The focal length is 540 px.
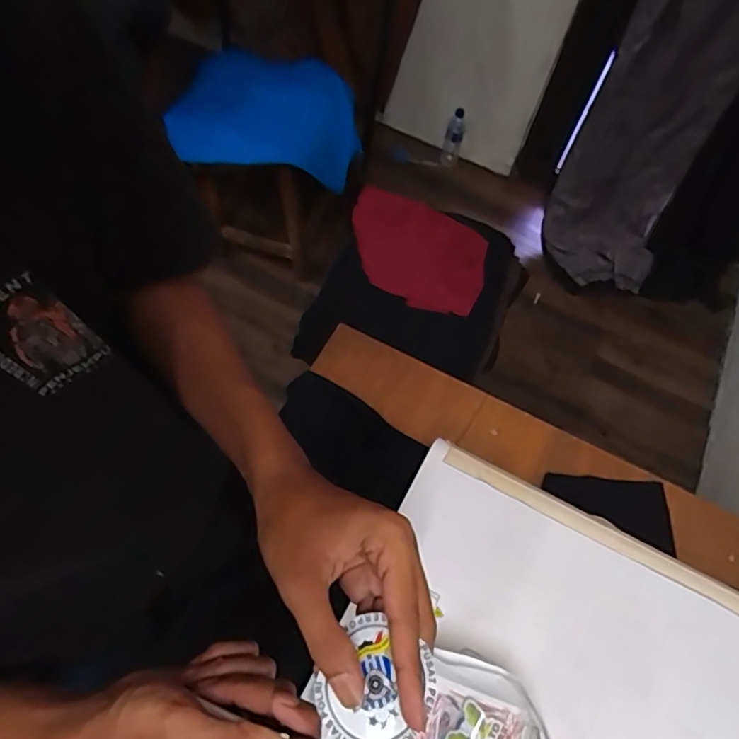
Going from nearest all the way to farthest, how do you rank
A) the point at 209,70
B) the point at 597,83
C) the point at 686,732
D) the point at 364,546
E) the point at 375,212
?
the point at 364,546, the point at 686,732, the point at 375,212, the point at 209,70, the point at 597,83

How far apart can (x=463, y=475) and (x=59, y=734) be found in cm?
39.9

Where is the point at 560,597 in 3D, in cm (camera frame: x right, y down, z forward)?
(18.4, 22.0, 52.4)

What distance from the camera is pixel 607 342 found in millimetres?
1817

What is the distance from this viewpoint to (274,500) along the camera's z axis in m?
0.321

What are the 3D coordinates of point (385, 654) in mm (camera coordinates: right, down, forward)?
(8, 150, 287)

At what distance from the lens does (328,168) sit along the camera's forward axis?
1435 millimetres

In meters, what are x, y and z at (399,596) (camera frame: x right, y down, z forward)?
(0.016, 0.118, 0.282)

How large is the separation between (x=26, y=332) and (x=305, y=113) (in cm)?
128.7

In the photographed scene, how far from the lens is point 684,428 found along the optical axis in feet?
5.519

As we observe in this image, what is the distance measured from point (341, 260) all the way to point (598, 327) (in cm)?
90.7

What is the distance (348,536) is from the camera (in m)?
0.300

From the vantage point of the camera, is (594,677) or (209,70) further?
(209,70)

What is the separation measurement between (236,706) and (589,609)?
1.180ft

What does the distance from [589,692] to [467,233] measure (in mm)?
876

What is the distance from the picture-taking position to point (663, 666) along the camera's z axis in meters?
0.500

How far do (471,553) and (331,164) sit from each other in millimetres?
1163

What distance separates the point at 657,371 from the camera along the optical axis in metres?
1.775

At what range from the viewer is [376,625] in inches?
11.67

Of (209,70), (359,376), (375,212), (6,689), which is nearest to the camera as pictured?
(6,689)

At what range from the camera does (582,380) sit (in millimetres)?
1770

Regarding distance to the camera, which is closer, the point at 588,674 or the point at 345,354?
the point at 588,674

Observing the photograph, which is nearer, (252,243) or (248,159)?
(248,159)
